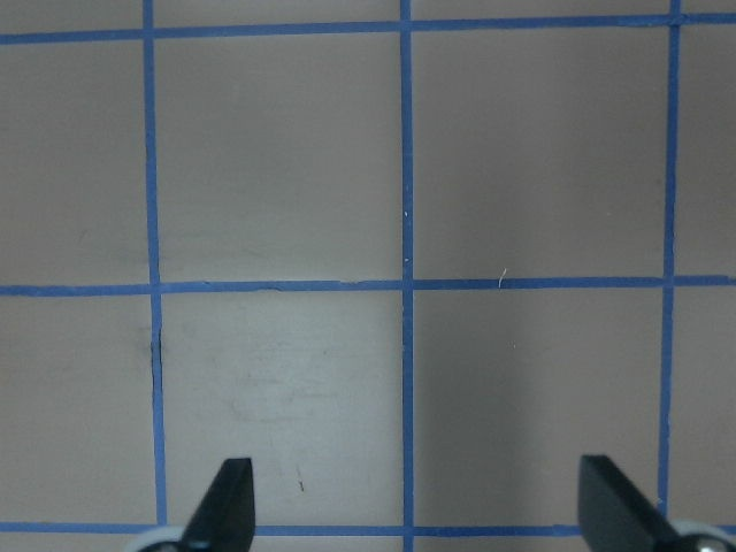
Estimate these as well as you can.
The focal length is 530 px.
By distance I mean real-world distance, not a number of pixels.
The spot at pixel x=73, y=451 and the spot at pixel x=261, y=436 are nineteen centimetres apart.
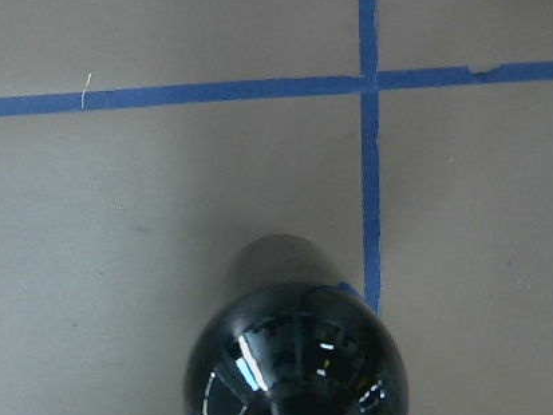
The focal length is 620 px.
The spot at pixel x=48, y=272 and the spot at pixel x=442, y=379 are twenty-four centimetres apart.
